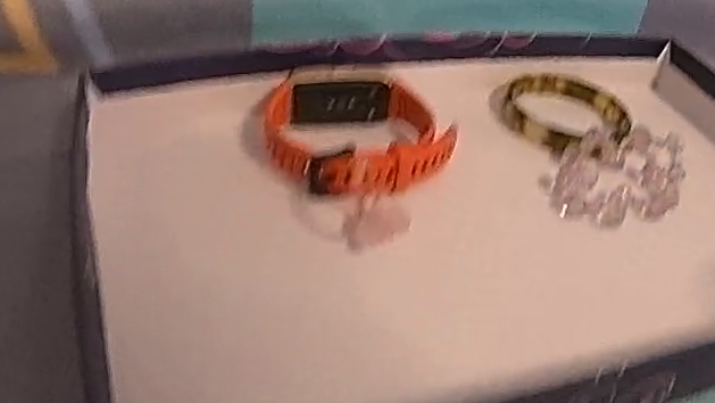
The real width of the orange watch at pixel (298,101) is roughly 7.1cm.
